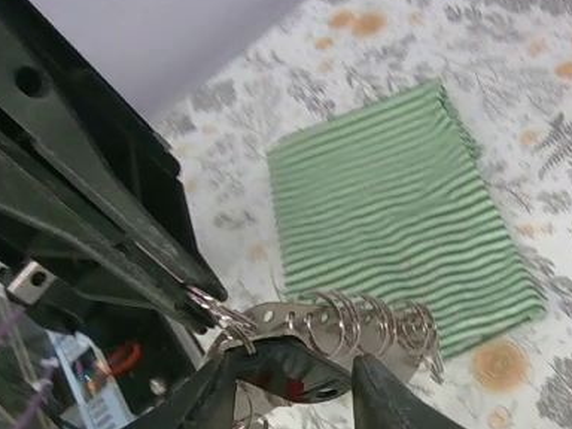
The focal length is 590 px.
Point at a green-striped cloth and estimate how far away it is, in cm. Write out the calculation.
Location: (386, 213)
Opposite edges: (287, 281), (487, 196)
Size in the image = √((487 − 287)² + (281 − 196)²) = 217 px
Actual size ≈ 18.6 cm
Distance from the camera = focal length × actual size ÷ size in the image = 590 × 18.6 ÷ 217 = 50.6 cm
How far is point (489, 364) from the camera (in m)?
0.43
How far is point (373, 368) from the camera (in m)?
0.13
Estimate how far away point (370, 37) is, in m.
0.64
